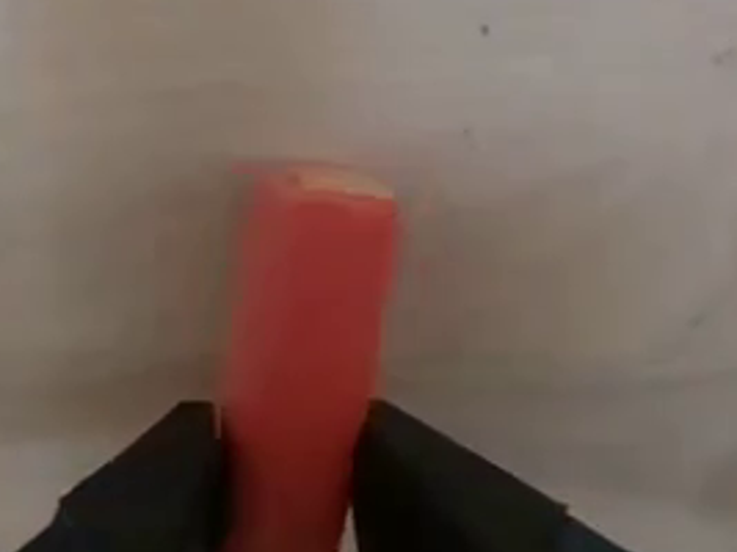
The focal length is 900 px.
**Question:** Quick check: how far is the red block at [285, 412] from the spot at pixel [296, 142], in centimeters?
**Answer:** 3

**Question:** From where this photo was taken, how far away is the red block at [285, 412], in centimeters?
**Answer:** 10

**Question:** Depth to the spot at pixel [451, 343], please. Report lengths in centimeters.
**Answer:** 12

**Question:** What's the range from the camera to the spot at pixel [95, 525], in centimeters?
**Answer:** 7

**Question:** distance from camera to the spot at pixel [489, 316], in centimeters?
**Answer:** 12

